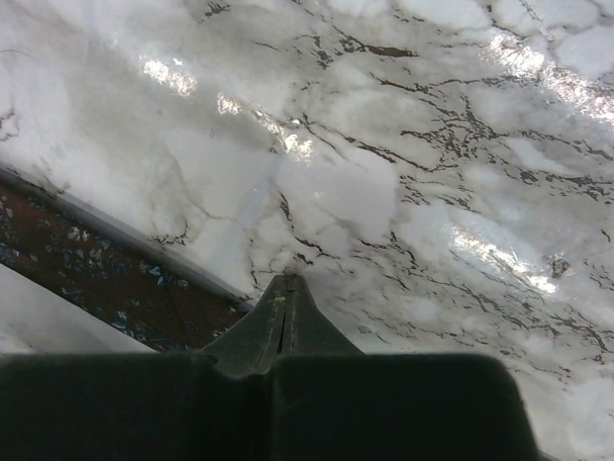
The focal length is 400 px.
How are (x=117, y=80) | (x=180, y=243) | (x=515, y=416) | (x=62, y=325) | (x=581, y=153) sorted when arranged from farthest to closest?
1. (x=62, y=325)
2. (x=180, y=243)
3. (x=117, y=80)
4. (x=581, y=153)
5. (x=515, y=416)

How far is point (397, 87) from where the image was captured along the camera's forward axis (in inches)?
4.47

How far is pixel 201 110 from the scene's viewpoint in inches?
5.13

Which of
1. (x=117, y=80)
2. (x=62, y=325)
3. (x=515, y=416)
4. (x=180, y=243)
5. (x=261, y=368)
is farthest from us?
(x=62, y=325)

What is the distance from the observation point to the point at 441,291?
0.456ft

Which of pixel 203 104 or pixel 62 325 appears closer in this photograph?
pixel 203 104

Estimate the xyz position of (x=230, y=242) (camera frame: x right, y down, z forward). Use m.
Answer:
(-0.029, 0.004, 0.151)

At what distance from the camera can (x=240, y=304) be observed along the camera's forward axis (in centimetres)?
16.3

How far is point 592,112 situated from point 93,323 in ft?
0.700

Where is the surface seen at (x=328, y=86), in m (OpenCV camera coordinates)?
(0.006, -0.043, 0.118)

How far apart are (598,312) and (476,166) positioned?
6.6cm

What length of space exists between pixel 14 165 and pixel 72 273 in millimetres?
49

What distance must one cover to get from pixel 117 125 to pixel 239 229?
0.057m

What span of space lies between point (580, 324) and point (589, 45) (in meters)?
0.087

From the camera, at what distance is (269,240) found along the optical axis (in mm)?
146

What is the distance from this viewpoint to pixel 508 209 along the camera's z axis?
0.398ft

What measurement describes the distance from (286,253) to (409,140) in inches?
2.33

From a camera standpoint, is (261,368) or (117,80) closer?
(261,368)

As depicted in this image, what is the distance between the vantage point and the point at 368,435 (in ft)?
0.098

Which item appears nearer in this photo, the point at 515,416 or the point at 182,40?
the point at 515,416

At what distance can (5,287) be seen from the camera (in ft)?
0.638

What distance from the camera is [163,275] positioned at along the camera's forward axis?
0.498 feet

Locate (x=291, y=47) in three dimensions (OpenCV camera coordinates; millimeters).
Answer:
(-5, -53, 115)
